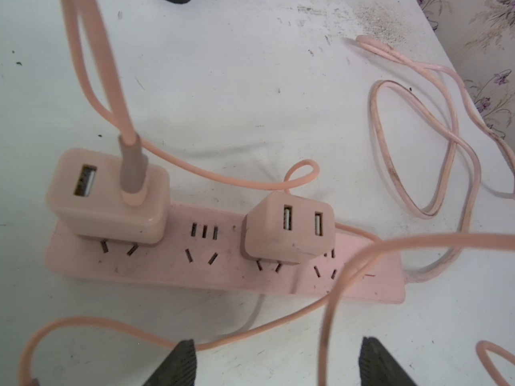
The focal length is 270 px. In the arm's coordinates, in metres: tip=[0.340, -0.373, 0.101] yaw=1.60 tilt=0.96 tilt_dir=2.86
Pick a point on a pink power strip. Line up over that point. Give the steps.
Pink power strip: pixel (195, 258)
Spot straight below the gripper: (224, 344)
Error right in the picture: about -0.027 m
Error up in the picture: about 0.043 m
Picture right, in the arm's axes = (cos(yaw), sin(yaw)) = (cos(1.60), sin(1.60)) = (-0.029, 1.000)
Picture up, in the arm's axes = (-sin(yaw), cos(yaw)) = (-1.000, -0.029)
Move = error right * picture right + error up * picture up = -0.027 * (-0.029, 1.000) + 0.043 * (-1.000, -0.029) = (-0.042, -0.028) m
Goal = tip + move = (0.340, -0.373) + (-0.042, -0.028) = (0.298, -0.401) m
Distance to move = sqrt((-0.042)^2 + (-0.028)^2) = 0.050 m
Lined up before moving (within 0.02 m)? 0.050 >= 0.02, so no
